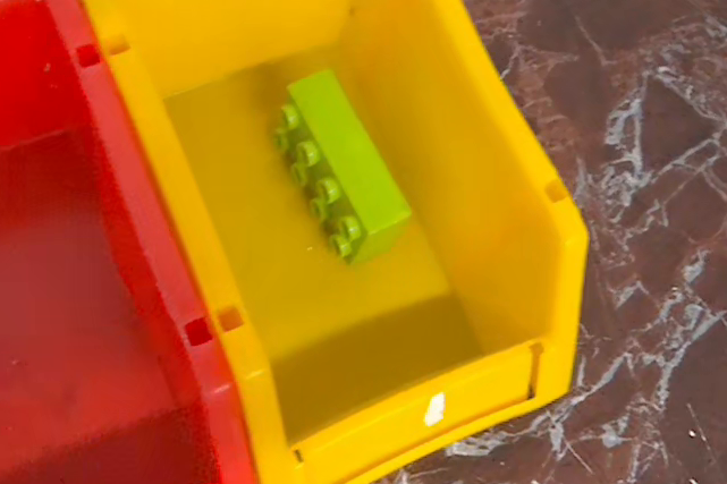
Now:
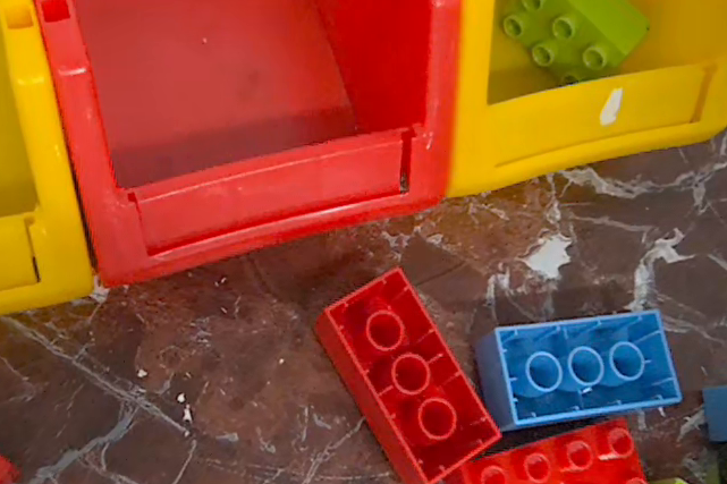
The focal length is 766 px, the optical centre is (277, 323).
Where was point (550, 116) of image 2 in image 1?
[367, 435]
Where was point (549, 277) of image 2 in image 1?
out of view
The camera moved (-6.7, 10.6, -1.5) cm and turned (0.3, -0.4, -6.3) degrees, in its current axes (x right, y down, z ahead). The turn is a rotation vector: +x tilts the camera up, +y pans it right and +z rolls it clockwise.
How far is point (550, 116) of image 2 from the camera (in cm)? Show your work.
Same point in image 1: (367, 435)
Lens distortion: small, but non-square pixels can throw off triangulation
Estimated depth ≈ 26.4 cm
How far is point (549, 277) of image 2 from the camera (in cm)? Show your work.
Same point in image 1: out of view, so can't triangulate
Estimated depth ≈ 29.7 cm
